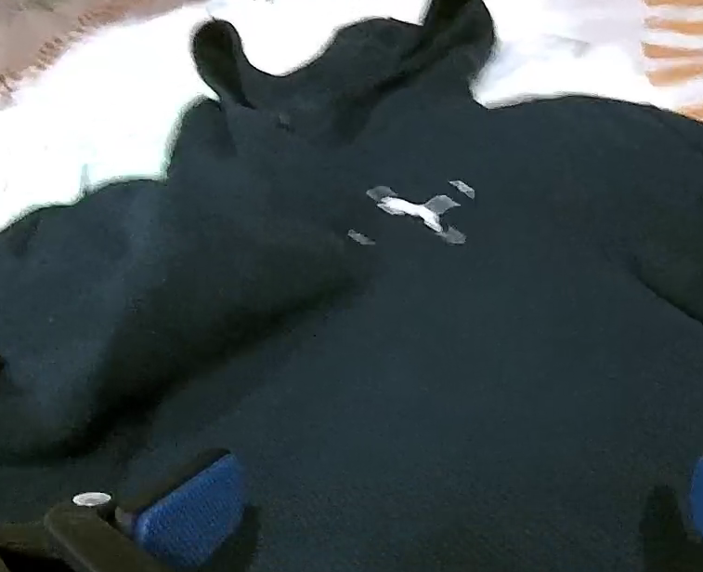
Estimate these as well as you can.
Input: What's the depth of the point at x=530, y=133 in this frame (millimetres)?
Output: Looks like 299 millimetres.
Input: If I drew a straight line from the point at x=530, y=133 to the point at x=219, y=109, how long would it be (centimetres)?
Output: Somewhere around 19.7 centimetres.
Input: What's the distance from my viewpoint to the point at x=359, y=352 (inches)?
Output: It's 8.8 inches away.
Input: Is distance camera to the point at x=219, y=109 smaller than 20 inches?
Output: yep
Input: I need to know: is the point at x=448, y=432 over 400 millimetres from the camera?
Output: nope
